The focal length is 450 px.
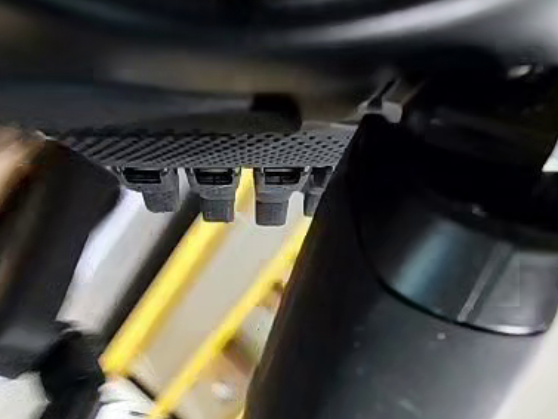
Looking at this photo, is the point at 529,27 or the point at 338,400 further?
the point at 338,400

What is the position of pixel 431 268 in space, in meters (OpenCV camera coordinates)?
(0.022, 0.009, 0.065)

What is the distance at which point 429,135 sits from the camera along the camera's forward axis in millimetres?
63

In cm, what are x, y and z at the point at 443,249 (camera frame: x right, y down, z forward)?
(2.3, 0.6, 6.5)

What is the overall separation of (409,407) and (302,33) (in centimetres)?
6.1

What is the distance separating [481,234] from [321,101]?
0.03 meters

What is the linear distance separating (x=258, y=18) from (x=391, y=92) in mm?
21

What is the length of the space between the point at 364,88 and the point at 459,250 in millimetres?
26

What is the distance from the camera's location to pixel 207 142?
8.8 centimetres

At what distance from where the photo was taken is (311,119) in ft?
0.24

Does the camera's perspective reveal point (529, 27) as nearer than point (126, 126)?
Yes

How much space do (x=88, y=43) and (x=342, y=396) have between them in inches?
2.66

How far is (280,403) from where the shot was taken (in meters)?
0.09

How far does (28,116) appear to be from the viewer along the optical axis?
0.07 meters

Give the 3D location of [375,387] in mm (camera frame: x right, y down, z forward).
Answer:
(16, 30, 74)

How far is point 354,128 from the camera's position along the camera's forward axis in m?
0.07

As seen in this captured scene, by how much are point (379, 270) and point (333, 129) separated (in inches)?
0.97

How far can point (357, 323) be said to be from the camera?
7.1cm

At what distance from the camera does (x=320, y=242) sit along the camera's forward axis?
0.07m

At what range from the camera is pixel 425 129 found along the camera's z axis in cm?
6.3
